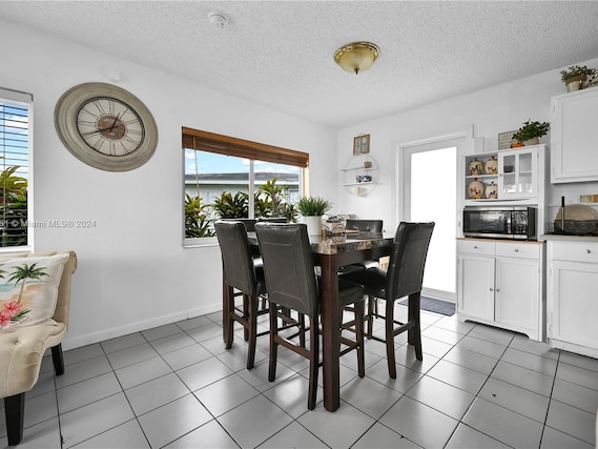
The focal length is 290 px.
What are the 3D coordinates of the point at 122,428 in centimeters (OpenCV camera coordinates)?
(-94, 109, 155)

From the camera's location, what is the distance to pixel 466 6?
2006 mm

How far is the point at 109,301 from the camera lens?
2.62 meters

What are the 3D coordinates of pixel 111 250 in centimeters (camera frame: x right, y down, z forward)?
(-169, 24, 262)

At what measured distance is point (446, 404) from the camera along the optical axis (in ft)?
5.69

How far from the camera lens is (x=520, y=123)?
3080 millimetres

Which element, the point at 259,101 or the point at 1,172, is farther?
the point at 259,101

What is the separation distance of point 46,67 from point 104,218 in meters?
1.25

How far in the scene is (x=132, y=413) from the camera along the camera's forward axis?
1661 millimetres

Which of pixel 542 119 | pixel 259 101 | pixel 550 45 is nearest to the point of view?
pixel 550 45

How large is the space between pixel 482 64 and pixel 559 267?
195 centimetres

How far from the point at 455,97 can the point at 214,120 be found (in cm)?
289

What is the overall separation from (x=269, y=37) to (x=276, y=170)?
6.46ft

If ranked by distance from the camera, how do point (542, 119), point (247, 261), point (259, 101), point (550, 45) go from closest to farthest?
1. point (247, 261)
2. point (550, 45)
3. point (542, 119)
4. point (259, 101)

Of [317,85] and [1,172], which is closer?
[1,172]

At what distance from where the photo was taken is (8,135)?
218cm

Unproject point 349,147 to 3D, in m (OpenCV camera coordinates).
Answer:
(0.81, -1.24, 4.71)

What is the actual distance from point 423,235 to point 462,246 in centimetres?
134

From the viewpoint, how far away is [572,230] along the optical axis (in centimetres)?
247

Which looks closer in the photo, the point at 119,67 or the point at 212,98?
the point at 119,67

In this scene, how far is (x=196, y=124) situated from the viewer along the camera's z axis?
3183 mm

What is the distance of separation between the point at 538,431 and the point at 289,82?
336cm

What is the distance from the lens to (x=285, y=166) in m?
4.29
